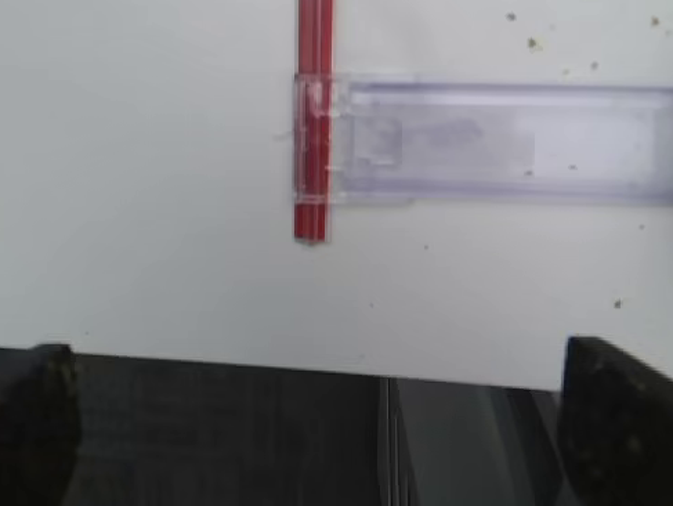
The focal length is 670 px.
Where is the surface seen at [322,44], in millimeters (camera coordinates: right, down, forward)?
(-4, -62, 199)

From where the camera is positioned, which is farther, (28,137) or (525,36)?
(28,137)

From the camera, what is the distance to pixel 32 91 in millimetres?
211

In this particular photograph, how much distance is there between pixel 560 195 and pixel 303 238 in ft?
0.265

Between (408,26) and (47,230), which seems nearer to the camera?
(408,26)

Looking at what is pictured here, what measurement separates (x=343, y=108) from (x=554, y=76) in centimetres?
6.2

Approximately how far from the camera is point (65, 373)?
115mm

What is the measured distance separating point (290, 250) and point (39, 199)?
8.5 cm

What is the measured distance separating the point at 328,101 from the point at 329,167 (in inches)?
0.81

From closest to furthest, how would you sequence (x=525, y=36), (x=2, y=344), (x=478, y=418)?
1. (x=525, y=36)
2. (x=2, y=344)
3. (x=478, y=418)

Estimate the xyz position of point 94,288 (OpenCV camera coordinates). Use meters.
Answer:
(-0.083, 0.012, 0.232)

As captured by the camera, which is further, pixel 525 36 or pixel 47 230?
pixel 47 230

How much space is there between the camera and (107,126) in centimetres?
21.3

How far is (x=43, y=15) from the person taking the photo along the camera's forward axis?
203 mm

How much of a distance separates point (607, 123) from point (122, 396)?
3.373 ft

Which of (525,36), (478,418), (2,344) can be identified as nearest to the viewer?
(525,36)

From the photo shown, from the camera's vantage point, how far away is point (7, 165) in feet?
0.720

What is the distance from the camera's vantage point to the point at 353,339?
0.231 m

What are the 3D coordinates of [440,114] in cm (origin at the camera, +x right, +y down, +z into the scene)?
(3.1, -4.2, 20.4)

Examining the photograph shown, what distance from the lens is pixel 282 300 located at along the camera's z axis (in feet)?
0.749

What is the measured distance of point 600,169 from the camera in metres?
0.206

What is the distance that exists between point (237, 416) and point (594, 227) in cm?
95.1

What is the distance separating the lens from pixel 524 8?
7.59 inches
